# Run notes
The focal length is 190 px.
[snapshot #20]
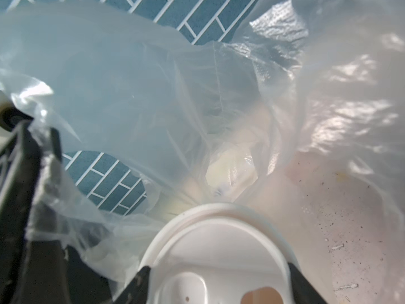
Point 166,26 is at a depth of 42.1 cm.
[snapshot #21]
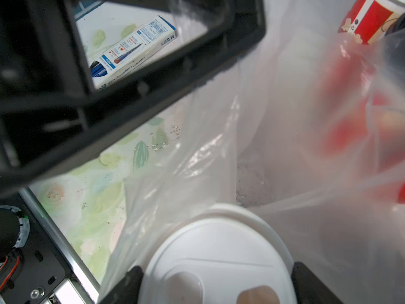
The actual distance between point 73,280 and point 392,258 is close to 42.8 cm.
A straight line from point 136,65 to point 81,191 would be 21.5 cm long.
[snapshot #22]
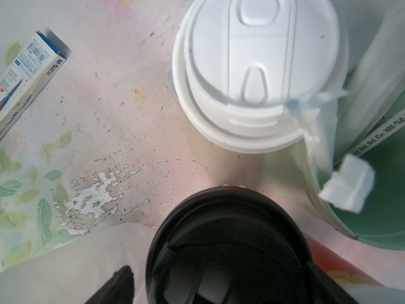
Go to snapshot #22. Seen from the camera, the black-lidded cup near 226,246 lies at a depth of 7.7 cm.
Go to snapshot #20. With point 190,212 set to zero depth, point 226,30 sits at 38.1 cm.
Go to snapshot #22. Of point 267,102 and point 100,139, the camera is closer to point 267,102.
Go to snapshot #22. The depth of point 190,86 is 9.8 cm.
